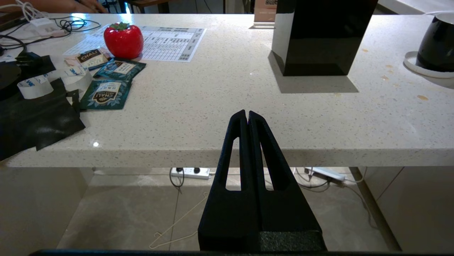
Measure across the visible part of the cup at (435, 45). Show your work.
Physical span ≈ 10.1 cm
Endpoints: (435, 16), (435, 70)
Span in pixels = 70 - 16 = 54 px
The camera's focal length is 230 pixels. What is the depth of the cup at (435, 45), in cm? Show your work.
Distance from the camera = focal length · physical span / span in pixels = 230 · 10.1 / 54 = 43.0 cm
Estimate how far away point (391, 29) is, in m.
0.68
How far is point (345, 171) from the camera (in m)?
1.33
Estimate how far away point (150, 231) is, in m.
1.10
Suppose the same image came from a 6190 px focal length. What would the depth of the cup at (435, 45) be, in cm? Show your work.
Distance from the camera = focal length · physical span / span in pixels = 6190 · 10.1 / 54 = 1157.8 cm
